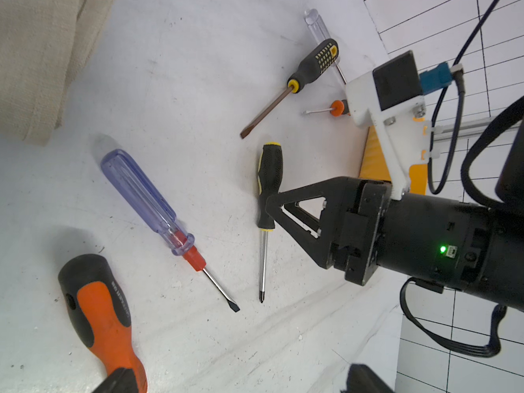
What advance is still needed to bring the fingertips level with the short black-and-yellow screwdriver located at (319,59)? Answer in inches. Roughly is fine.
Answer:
12 inches.
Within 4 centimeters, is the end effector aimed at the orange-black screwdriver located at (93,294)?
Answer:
No.
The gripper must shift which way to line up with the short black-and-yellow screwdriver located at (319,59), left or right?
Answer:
Right.
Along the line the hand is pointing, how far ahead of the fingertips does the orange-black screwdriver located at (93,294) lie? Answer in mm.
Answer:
54 millimeters.
